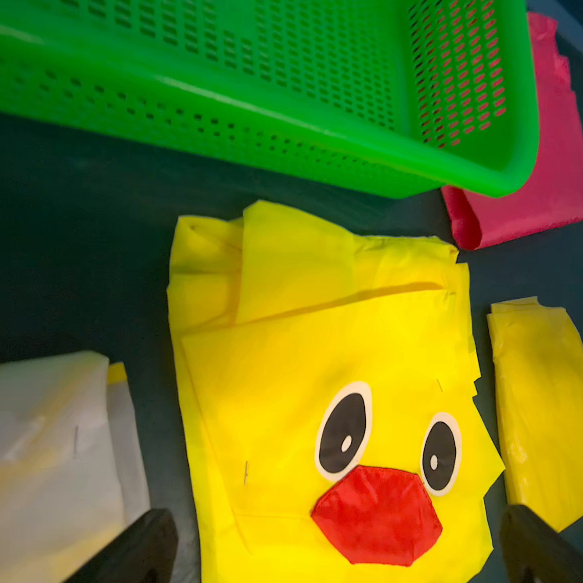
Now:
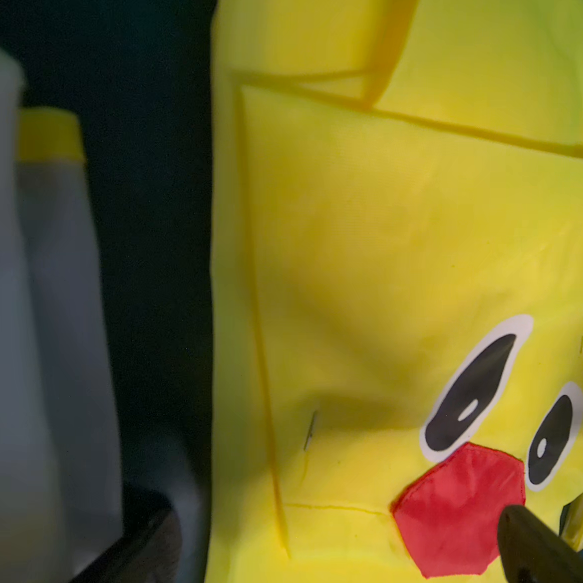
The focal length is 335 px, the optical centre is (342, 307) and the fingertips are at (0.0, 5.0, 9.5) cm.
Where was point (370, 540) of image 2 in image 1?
[302, 537]
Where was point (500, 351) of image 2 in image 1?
[356, 403]
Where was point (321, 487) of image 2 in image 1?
[258, 504]
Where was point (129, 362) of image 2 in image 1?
[154, 452]
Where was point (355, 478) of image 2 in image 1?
[280, 497]
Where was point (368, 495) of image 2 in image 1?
[291, 507]
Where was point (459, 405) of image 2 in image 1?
[338, 441]
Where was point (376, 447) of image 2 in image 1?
[288, 476]
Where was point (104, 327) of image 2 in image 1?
[142, 438]
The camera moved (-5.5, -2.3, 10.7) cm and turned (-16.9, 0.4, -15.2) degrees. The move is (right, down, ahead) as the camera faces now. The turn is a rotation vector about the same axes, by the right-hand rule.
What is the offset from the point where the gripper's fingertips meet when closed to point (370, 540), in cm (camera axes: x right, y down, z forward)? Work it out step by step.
Match in image 1: (302, 537)
Lens distortion: small
Corrected for the turn = (302, 537) rotated by (16.9, -0.4, 15.2) degrees = (266, 399)
Disparity in y = 399 - 540 = -141 px
Pixels from centre = 399 - 307 = 92 px
Depth = (focal length * move down - pixels from centre * move ahead) / disparity = (335 * (-2.3) - 92 * 10.7) / (-141) = (-770.5 - 984.4) / (-141) = -1754.9 / (-141) = 12.4 cm
Right of the camera ≈ 1.1 cm
Down from the camera ≈ 8.1 cm
Offset = (right, down, depth) - fingertips = (1.1, 8.1, 12.4) - (0.0, 5.0, 9.5) = (1.1, 3.1, 2.9) cm
Between the fingers? no
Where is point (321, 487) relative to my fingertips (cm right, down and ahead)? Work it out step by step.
Match in image 1: (258, 504)
Lens distortion: small
Corrected for the turn = (258, 504) rotated by (16.9, -0.4, 15.2) degrees = (233, 364)
Disparity in y = 364 - 487 = -123 px
Pixels from centre = 364 - 307 = 57 px
Depth = (focal length * move down - pixels from centre * move ahead) / disparity = (335 * (-2.3) - 57 * 10.7) / (-123) = (-770.5 - 609.9) / (-123) = -1380.4 / (-123) = 11.2 cm
Right of the camera ≈ -0.7 cm
Down from the camera ≈ 5.6 cm
Offset = (right, down, depth) - fingertips = (-0.7, 5.6, 11.2) - (0.0, 5.0, 9.5) = (-0.7, 0.6, 1.7) cm
Between the fingers? maybe
